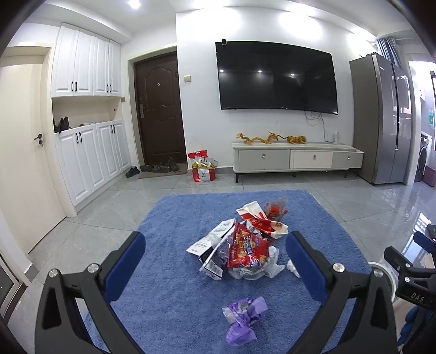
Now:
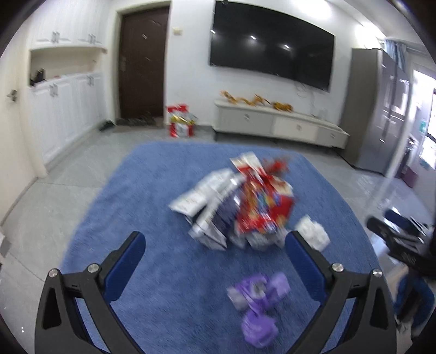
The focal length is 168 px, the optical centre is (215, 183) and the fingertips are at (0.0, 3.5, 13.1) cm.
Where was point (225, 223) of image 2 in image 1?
[223, 261]
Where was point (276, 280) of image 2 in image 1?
[255, 301]
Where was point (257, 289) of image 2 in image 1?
[242, 307]
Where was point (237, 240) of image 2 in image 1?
[233, 273]
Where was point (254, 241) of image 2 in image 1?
[242, 274]
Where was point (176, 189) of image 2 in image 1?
[192, 235]
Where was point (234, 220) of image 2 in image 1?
[228, 259]
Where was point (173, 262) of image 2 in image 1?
[187, 289]
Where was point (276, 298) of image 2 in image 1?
[256, 315]
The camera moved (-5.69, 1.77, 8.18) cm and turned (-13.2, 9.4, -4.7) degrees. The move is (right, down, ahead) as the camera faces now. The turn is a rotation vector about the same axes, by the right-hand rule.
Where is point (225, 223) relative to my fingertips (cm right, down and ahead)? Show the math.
Same point in image 1: (223, 261)
Lens distortion: small
With the camera's turn undone = (223, 261) rotated by (13.2, -9.4, 4.7) degrees = (191, 217)
Parallax in x = 191 − 225 = -34 px
Pixels from centre = 191 − 215 = -24 px
Depth = (focal length × move right − pixels from centre × move ahead) / parallax = (168 × (-5.69) − (-24) × 8.18) / (-34) = (-955.92 − (-196.32)) / (-34) = -759.6 / (-34) = 22.3 cm
Right of the camera ≈ 1.4 cm
Down from the camera ≈ 5.5 cm
From the fingertips = (right, down, depth) − fingertips = (1.4, 5.5, 22.3) − (0.0, 3.5, 13.1) = (1.4, 2.0, 9.2) cm
Between the fingers? no
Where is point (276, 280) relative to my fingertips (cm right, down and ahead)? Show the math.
Same point in image 1: (255, 301)
Lens distortion: too large to triangulate
Depth ≈ 15.6 cm
Right of the camera ≈ 6.8 cm
Down from the camera ≈ 10.8 cm
From the fingertips = (right, down, depth) − fingertips = (6.8, 10.8, 15.6) − (0.0, 3.5, 13.1) = (6.8, 7.3, 2.5) cm
Between the fingers? no
